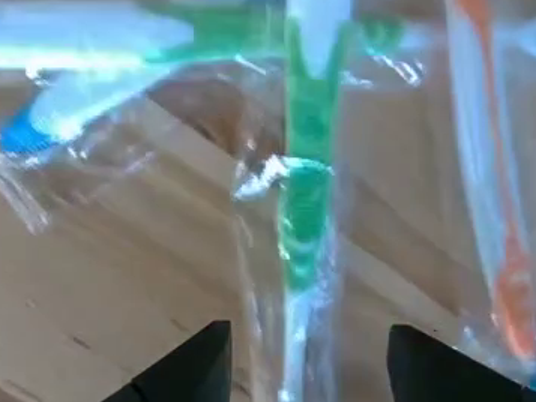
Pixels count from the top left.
[request] I need to know whether the green-bristled toothbrush @ (x=311, y=86) is less than 4 inches from the hand's fingertips.
[reply] yes
